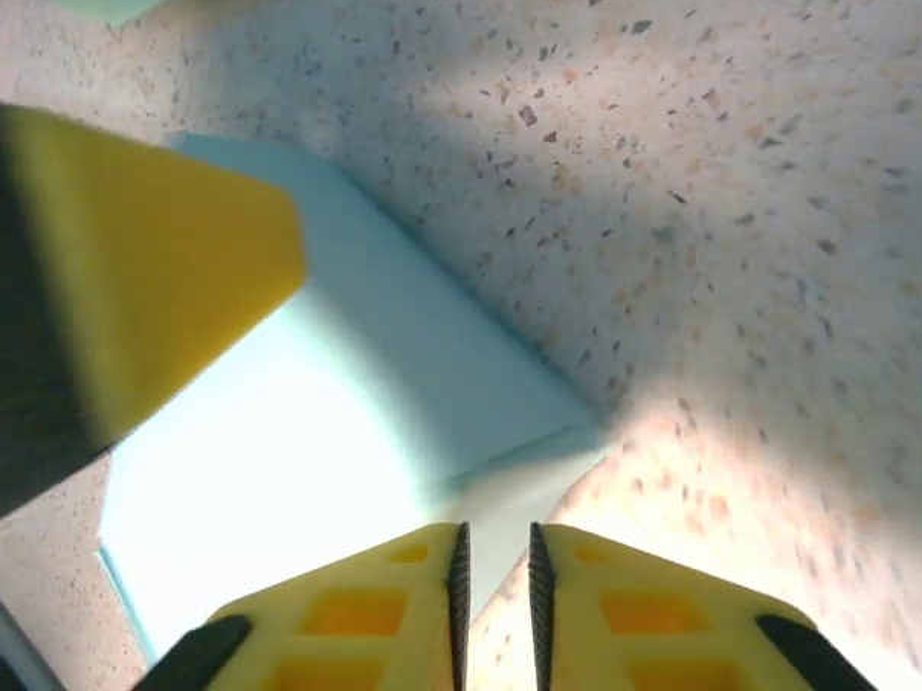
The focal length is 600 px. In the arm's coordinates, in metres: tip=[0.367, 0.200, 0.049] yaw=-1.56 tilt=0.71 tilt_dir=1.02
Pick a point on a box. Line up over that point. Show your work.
Box: at (519, 485)
Spot straight below the gripper: (613, 476)
Error right in the picture: about -0.009 m
Error up in the picture: about 0.002 m
Picture right, in the arm's axes = (cos(yaw), sin(yaw)) = (cos(-1.56), sin(-1.56)) = (0.011, -1.000)
Picture up, in the arm's axes = (-sin(yaw), cos(yaw)) = (1.000, 0.011)
Move = error right * picture right + error up * picture up = -0.009 * (0.011, -1.000) + 0.002 * (1.000, 0.011) = (0.002, 0.009) m
New position = tip + move = (0.367, 0.200) + (0.002, 0.009) = (0.369, 0.209) m
Distance to move = sqrt(0.002^2 + 0.009^2) = 0.009 m
Lined up already (within 0.02 m)? 0.009 < 0.02, so yes
